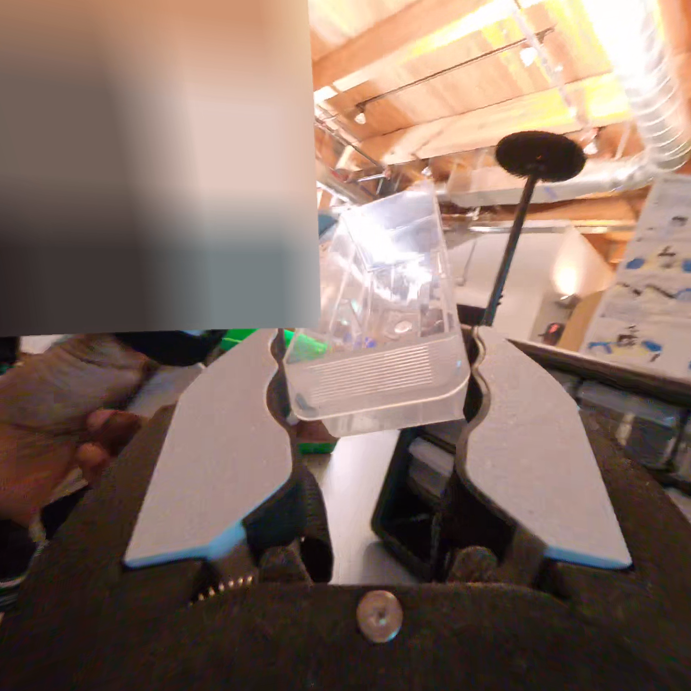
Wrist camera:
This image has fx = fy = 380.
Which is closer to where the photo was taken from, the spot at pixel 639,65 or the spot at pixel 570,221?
the spot at pixel 639,65
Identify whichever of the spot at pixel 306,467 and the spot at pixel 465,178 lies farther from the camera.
The spot at pixel 465,178 is farther.
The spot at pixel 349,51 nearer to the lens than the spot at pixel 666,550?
no
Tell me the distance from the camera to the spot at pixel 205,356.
Close to 0.21m.
